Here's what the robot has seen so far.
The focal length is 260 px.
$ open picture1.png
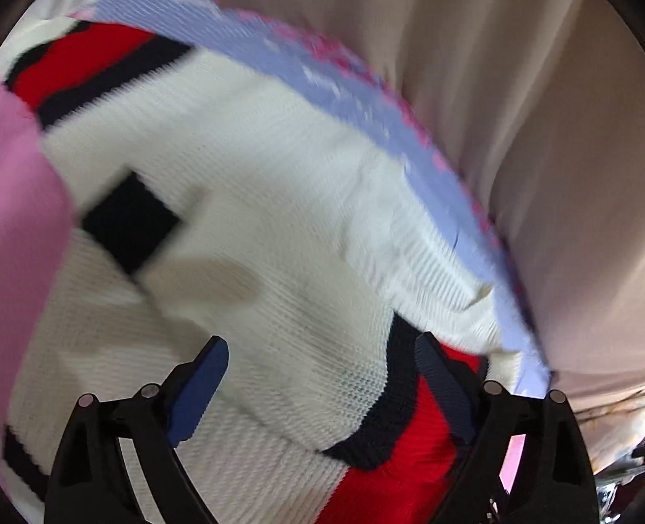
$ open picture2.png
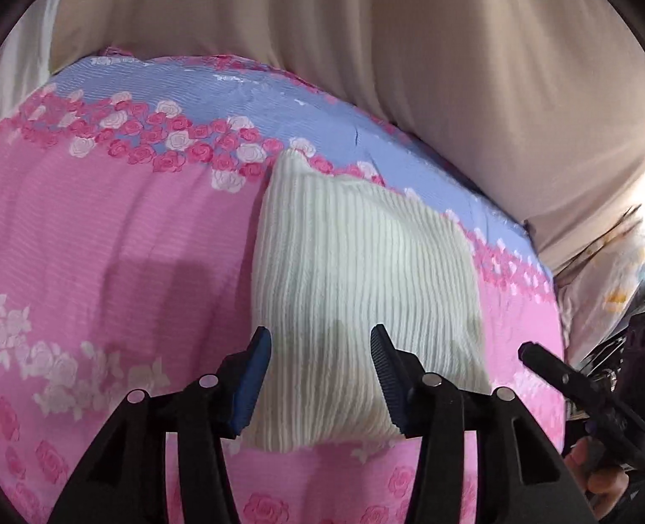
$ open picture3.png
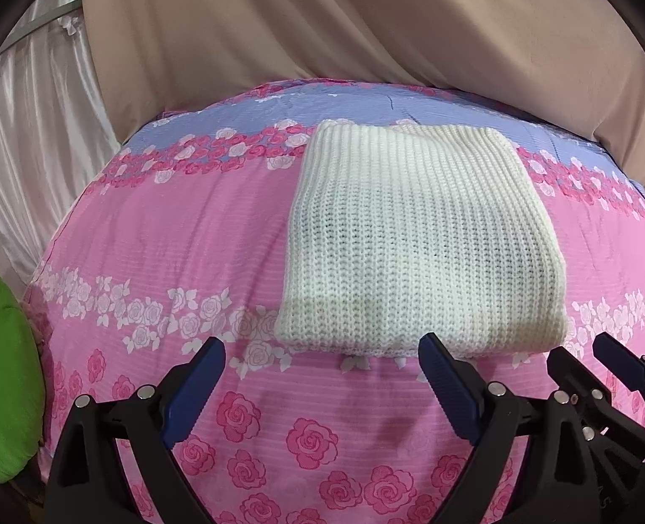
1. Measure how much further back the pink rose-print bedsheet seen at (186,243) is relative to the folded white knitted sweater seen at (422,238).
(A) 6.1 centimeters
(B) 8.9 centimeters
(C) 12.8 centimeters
(B) 8.9 centimeters
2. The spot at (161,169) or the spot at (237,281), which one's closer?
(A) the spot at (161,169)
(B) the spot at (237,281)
(B) the spot at (237,281)
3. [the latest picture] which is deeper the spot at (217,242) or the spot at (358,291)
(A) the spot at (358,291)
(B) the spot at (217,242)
(B) the spot at (217,242)
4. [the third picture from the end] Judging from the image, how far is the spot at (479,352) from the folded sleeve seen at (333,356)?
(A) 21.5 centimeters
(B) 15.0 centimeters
(A) 21.5 centimeters
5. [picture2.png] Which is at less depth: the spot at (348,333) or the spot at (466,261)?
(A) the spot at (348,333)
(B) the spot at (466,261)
(A) the spot at (348,333)
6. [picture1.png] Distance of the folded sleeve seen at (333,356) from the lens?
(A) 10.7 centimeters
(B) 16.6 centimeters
(B) 16.6 centimeters
